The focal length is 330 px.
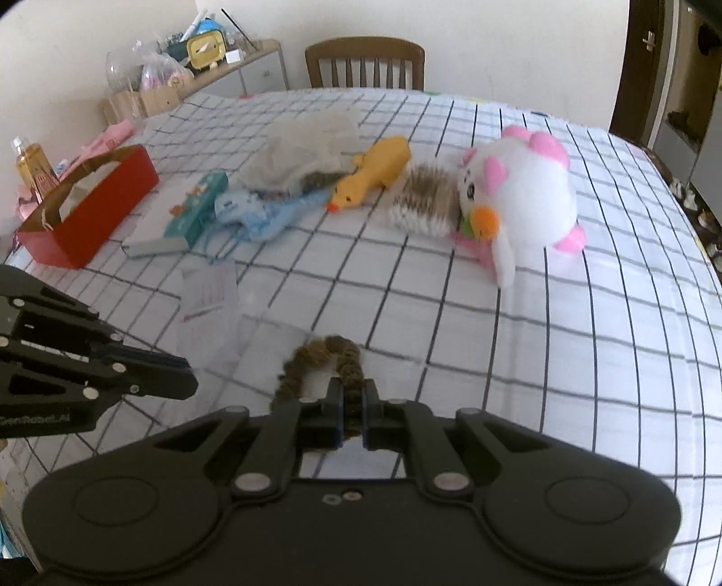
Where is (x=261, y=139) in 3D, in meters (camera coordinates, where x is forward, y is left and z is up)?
(0.421, 0.130, 0.239)

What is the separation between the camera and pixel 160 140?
503 millimetres

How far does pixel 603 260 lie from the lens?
0.227m

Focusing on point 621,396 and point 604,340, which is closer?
point 621,396

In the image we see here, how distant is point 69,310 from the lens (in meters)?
0.137

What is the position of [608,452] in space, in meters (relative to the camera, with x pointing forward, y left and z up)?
(0.141, -0.150, -0.085)

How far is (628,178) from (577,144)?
92 millimetres

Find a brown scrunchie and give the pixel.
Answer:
(336,360)

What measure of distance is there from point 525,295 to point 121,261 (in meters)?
0.376

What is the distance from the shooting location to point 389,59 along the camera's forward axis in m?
0.884

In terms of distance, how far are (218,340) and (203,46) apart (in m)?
1.135

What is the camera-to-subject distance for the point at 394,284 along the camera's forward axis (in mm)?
234

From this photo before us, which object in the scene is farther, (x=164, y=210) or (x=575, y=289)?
(x=164, y=210)

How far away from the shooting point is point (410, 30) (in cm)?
84.8

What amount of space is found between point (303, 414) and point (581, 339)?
0.193 meters

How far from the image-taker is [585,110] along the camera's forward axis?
846mm

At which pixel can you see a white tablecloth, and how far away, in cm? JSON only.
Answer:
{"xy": [563, 360], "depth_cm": 18.2}

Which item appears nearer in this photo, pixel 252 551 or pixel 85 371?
pixel 252 551

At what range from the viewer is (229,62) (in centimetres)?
84.9
